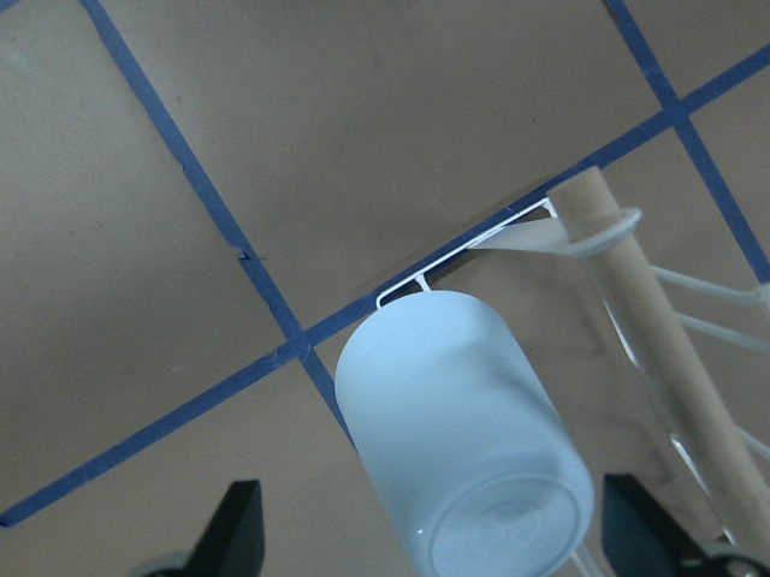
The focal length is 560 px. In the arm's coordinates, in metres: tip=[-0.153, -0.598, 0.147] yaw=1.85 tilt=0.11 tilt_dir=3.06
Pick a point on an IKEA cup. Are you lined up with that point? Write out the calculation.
IKEA cup: at (477, 471)
Going straight down, the gripper lands at: (429, 491)
Gap right in the picture ≈ 0.012 m
Gap up in the picture ≈ 0.009 m
Picture right, in the arm's axes = (cos(yaw), sin(yaw)) = (cos(1.85), sin(1.85)) = (-0.276, 0.961)
Picture up, in the arm's axes = (-sin(yaw), cos(yaw)) = (-0.961, -0.276)
Move = gap right · picture right + gap up · picture up = 0.012 · (-0.276, 0.961) + 0.009 · (-0.961, -0.276) = (-0.012, 0.009) m
New position = tip + move = (-0.153, -0.598) + (-0.012, 0.009) = (-0.165, -0.589) m
Length of the move = √((-0.012)² + 0.009²) = 0.015 m
Lined up (within 0.02 m)? 0.015 < 0.02, so yes
